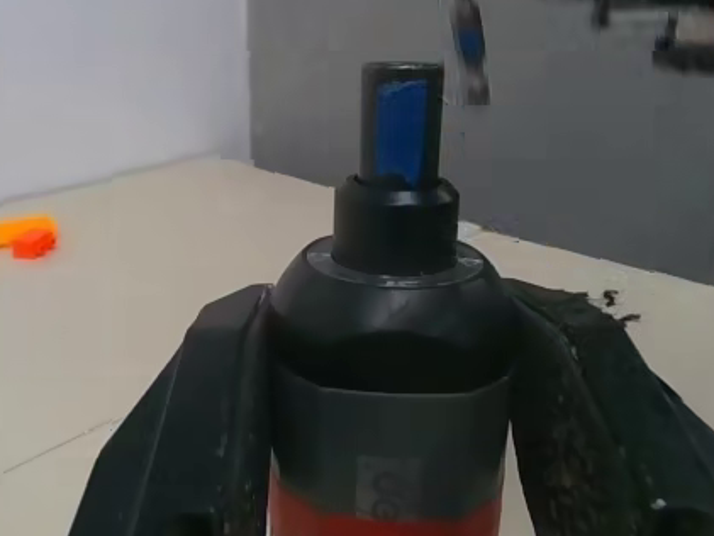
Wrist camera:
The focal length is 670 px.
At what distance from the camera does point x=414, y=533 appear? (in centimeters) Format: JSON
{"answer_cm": 8.5}

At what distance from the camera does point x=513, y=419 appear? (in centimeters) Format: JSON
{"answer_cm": 9.0}

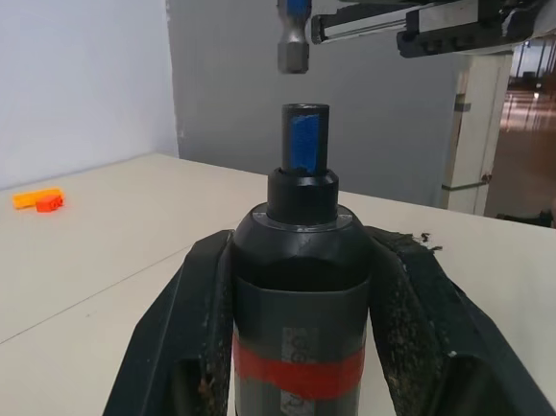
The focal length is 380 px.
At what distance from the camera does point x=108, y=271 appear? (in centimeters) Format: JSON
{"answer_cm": 36.3}

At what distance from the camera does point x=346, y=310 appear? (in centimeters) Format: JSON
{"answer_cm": 8.2}

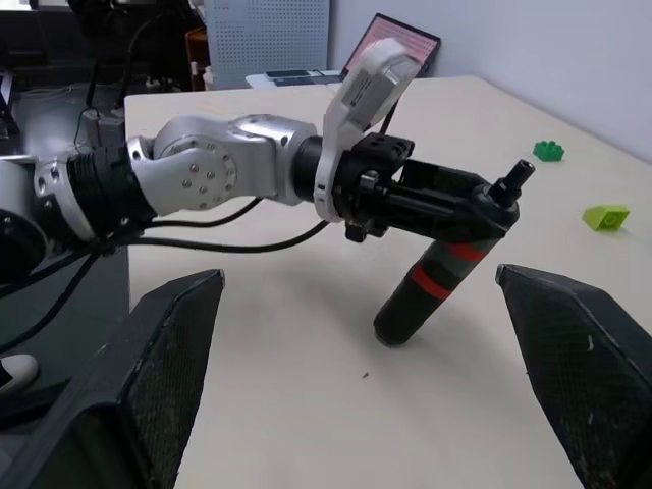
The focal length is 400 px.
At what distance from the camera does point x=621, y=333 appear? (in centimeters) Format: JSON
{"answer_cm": 6.6}

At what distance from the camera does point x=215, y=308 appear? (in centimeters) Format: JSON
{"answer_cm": 9.7}

